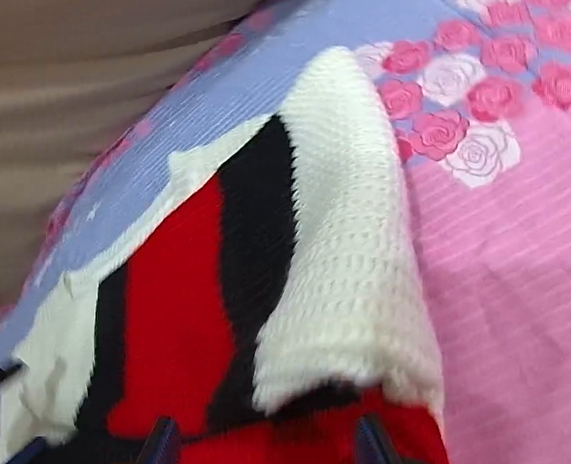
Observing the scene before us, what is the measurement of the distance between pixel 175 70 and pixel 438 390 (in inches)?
15.68

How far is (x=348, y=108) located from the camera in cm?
19.0

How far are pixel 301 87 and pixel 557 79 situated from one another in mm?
131

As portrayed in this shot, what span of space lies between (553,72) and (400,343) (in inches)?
4.93

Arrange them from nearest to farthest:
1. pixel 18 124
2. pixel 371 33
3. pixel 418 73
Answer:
1. pixel 418 73
2. pixel 371 33
3. pixel 18 124

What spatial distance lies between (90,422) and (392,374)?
0.216 meters

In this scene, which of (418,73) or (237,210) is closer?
(418,73)

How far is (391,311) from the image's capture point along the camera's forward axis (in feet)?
0.392

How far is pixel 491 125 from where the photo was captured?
144 mm

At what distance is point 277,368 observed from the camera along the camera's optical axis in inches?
5.06

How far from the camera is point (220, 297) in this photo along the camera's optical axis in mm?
199

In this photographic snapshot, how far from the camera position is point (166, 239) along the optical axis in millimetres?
257

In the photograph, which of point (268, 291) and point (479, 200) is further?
point (268, 291)

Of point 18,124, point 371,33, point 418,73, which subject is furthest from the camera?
point 18,124

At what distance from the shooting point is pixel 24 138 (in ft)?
1.313

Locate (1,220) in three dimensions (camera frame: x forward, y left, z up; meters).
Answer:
(0.454, 0.364, 0.034)

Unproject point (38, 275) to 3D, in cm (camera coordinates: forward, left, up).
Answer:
(43.9, 29.4, -3.9)

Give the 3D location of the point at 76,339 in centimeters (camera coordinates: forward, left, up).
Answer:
(29.3, 16.5, -7.9)

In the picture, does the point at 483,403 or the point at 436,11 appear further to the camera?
the point at 436,11

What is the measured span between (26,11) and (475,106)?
0.348m

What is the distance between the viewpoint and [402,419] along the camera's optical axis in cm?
11.0

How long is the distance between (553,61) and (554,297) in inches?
3.92

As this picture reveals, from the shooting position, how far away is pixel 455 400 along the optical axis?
0.369 feet
